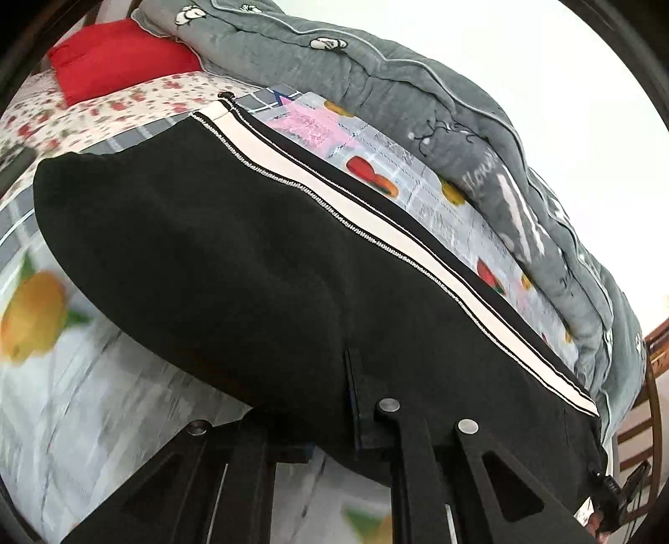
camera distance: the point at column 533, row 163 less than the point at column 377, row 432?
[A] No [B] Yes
[A]
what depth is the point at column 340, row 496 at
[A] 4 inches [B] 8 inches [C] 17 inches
[A]
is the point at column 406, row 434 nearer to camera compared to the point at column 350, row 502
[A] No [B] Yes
[B]
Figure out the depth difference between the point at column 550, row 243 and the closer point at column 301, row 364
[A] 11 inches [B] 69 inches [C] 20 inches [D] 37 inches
[A]
